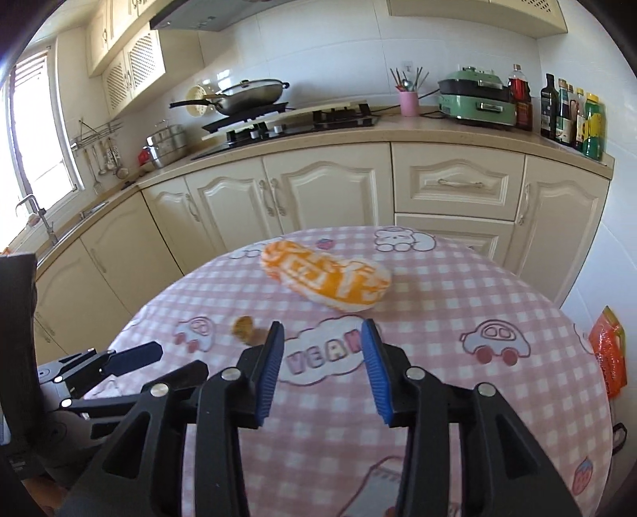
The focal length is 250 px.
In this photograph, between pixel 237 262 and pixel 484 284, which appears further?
pixel 237 262

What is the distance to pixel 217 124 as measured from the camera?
0.853m

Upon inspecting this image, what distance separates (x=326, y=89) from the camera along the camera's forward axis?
986 millimetres

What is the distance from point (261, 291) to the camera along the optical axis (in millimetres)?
275

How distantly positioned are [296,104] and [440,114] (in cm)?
72.4

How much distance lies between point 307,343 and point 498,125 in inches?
32.99

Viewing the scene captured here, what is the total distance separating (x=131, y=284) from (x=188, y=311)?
112.1cm

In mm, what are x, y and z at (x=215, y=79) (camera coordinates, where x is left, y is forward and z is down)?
(631, 1056, -1122)

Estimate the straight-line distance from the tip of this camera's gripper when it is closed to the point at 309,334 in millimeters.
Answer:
93

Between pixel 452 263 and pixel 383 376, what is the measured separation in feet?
0.700

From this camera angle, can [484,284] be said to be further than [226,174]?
No

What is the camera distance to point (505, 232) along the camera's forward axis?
623 millimetres

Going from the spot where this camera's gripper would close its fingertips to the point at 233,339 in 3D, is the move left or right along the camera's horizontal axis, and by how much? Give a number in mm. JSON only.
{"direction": "left", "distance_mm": 87}

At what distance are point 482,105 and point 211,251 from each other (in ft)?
4.201

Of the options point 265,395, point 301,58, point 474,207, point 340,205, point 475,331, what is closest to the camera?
point 265,395

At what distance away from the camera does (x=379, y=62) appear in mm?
823

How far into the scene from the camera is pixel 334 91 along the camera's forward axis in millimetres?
983

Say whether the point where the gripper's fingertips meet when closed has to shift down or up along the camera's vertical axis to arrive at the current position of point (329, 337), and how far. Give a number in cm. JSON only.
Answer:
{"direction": "down", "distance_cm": 2.7}

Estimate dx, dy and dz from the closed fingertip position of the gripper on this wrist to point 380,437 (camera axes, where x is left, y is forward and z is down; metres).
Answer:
(-0.040, 0.005, 0.081)

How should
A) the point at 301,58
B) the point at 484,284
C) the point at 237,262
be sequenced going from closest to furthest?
the point at 484,284 → the point at 237,262 → the point at 301,58

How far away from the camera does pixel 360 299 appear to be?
20.9 cm

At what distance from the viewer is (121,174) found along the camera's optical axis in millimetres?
1242

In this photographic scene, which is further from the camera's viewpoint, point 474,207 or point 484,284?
point 474,207

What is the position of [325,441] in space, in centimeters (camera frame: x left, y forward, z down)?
(-0.3, 13.9, 12.2)

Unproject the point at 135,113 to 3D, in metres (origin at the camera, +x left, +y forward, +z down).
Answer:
(1.417, 1.191, -1.174)

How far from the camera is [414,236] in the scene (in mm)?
303

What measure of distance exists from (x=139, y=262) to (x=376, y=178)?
4.008 ft
